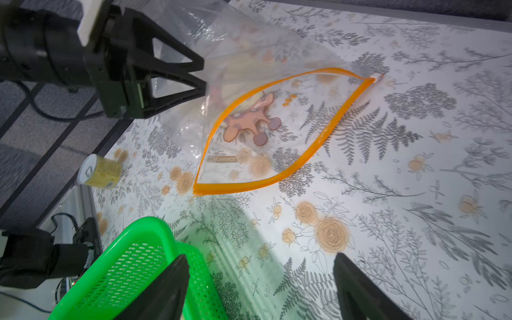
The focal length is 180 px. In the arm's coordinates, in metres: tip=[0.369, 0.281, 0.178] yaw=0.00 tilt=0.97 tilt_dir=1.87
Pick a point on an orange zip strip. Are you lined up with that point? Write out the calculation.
Orange zip strip: pixel (203, 189)
Spot straight below the gripper: (310, 258)
Gap right in the picture ~ -0.182 m
Gap up in the picture ~ 0.105 m
Picture right, in the arm's axes = (cos(yaw), sin(yaw)) = (cos(0.00), sin(0.00)) = (1.000, 0.000)
Picture up, in the arm's axes = (-sin(yaw), cos(yaw)) = (0.000, 1.000)
Move = gap right * picture right + gap up * picture up = -0.182 * (1.000, 0.000) + 0.105 * (0.000, 1.000) = (-0.182, 0.105) m
New position = tip + move = (0.369, 0.281) + (-0.182, 0.105) = (0.187, 0.386) m
Length of the move = sqrt((-0.182)**2 + 0.105**2) = 0.210 m
Lined up (within 0.02 m)? 0.210 >= 0.02, so no
